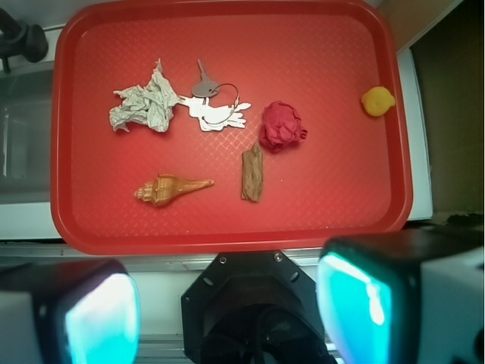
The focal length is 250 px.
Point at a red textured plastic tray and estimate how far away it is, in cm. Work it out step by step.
Position in the image: (227, 243)
Edge pixels: (51, 128), (404, 122)
Size in pixels = sqrt((404 - 51)^2 + (128 - 122)^2) = 353 px
Physical size: about 39.1 cm
Distance from the camera = focal length * physical size / size in pixels = 250 * 39.1 / 353 = 27.7 cm
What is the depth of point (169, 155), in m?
0.276
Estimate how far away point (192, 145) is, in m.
0.277
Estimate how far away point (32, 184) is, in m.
0.285
